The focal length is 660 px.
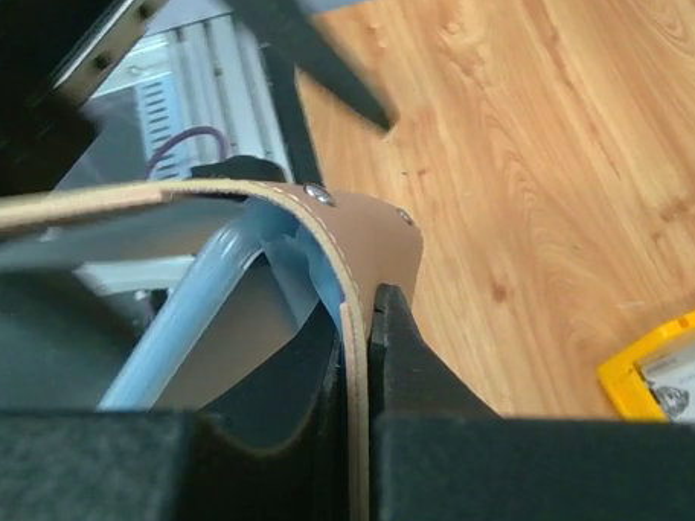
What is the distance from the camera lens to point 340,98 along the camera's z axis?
162mm

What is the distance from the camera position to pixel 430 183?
1.904 ft

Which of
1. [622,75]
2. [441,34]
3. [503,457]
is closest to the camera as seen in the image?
[503,457]

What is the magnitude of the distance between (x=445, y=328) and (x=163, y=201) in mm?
426

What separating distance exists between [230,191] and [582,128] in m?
0.526

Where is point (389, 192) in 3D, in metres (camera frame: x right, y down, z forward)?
(0.038, -0.061, 0.582)

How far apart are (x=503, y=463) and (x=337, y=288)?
0.280ft

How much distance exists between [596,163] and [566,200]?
0.047 m

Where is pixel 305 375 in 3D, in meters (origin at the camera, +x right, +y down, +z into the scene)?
(-0.006, 0.016, 0.093)

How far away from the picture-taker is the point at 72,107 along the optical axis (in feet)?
0.633

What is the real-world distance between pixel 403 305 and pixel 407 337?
0.021 metres

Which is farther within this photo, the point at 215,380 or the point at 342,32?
the point at 342,32

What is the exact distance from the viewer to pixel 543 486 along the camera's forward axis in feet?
0.104

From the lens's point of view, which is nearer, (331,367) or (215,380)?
(331,367)

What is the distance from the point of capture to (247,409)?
8.0cm

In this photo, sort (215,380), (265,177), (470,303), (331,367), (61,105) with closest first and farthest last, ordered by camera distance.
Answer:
1. (331,367)
2. (215,380)
3. (61,105)
4. (265,177)
5. (470,303)

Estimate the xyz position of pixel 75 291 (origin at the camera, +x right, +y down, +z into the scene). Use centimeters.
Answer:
(-6.4, 0.7, 16.0)

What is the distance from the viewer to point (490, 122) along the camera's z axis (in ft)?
1.945

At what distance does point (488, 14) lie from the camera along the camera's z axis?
0.640 meters

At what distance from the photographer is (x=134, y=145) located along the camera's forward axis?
2.101 ft

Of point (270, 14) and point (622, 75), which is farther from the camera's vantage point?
point (622, 75)

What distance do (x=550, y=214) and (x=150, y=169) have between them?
36.8 cm

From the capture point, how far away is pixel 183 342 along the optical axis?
0.125 m
